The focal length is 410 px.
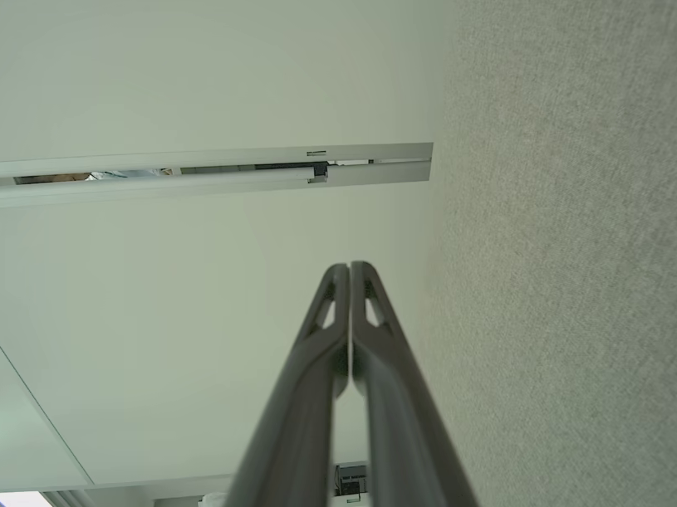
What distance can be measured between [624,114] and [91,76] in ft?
2.49

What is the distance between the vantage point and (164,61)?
0.65 meters

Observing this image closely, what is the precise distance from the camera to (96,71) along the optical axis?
0.65m

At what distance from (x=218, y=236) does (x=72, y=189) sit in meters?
0.28

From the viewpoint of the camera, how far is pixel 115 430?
1.12 metres

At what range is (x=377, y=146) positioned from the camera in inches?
29.70

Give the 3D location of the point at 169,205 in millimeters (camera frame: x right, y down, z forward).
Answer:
(-329, -93, 789)

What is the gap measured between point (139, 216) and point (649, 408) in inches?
32.71

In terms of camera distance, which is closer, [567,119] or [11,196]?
[567,119]

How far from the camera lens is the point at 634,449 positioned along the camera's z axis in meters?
0.17

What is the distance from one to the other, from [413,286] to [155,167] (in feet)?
1.91

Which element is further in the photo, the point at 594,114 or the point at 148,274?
the point at 148,274

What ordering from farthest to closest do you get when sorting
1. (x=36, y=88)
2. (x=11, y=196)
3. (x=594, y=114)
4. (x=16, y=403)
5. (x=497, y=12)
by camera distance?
1. (x=16, y=403)
2. (x=11, y=196)
3. (x=36, y=88)
4. (x=497, y=12)
5. (x=594, y=114)

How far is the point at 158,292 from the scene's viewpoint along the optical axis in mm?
896

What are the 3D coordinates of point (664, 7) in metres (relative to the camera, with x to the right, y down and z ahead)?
(0.115, -0.086, 0.138)

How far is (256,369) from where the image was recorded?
41.18 inches

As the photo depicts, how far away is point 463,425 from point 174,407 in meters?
0.95

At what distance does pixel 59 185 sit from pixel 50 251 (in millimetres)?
160

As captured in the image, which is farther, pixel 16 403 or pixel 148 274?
pixel 16 403

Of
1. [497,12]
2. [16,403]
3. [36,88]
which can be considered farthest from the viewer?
[16,403]

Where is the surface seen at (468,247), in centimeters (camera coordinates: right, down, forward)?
(10.1, -0.4, 32.3)

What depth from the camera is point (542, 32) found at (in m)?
0.21

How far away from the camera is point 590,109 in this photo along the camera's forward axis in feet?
0.59
